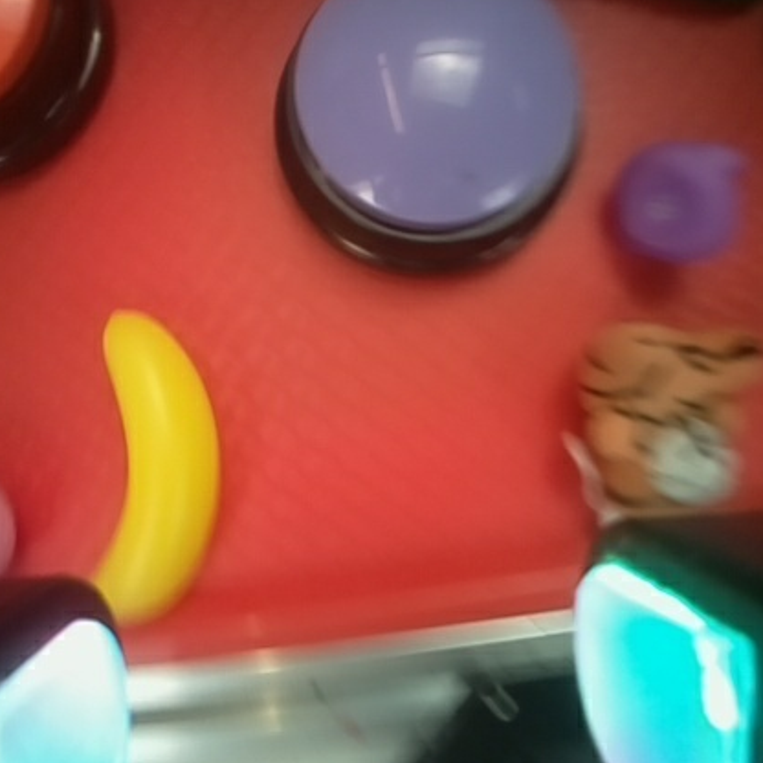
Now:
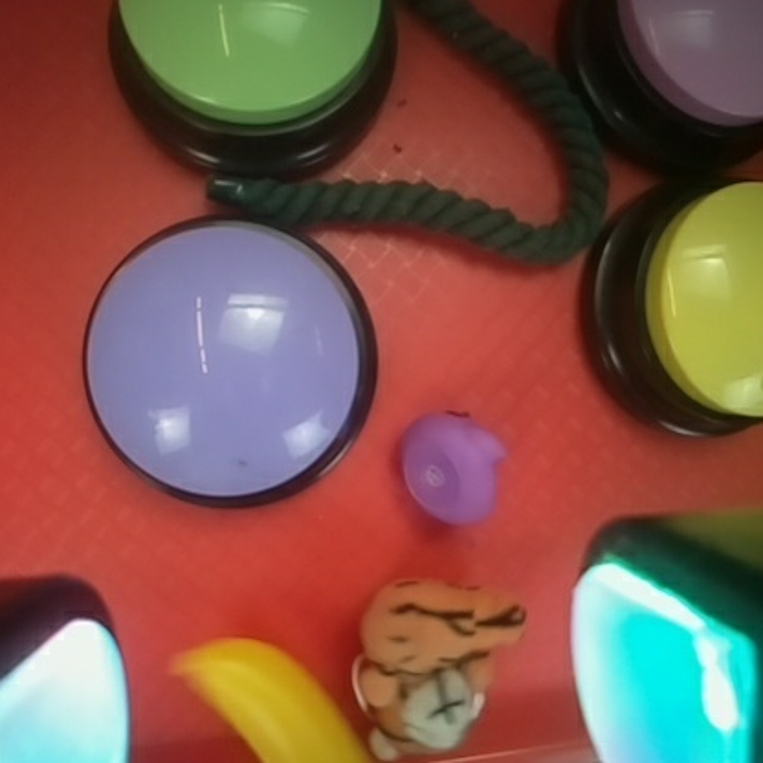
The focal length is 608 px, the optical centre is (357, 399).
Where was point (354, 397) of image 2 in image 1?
[573, 105]
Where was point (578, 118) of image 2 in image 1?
out of view
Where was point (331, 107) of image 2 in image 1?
out of view
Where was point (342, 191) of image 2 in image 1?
out of view
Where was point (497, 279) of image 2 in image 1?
[688, 24]
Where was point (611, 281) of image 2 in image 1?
out of view
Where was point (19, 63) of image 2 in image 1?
out of view
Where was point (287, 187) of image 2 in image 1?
out of view
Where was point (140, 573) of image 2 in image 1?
[341, 358]
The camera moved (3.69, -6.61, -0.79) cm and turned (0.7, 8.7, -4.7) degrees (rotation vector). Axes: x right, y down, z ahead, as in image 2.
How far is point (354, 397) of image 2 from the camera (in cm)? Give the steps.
Same point in image 1: (573, 105)
Lens distortion: too large to triangulate
Depth ≈ 16.1 cm
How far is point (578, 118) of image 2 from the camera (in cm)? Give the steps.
Same point in image 1: out of view, so can't triangulate
Depth ≈ 19.3 cm
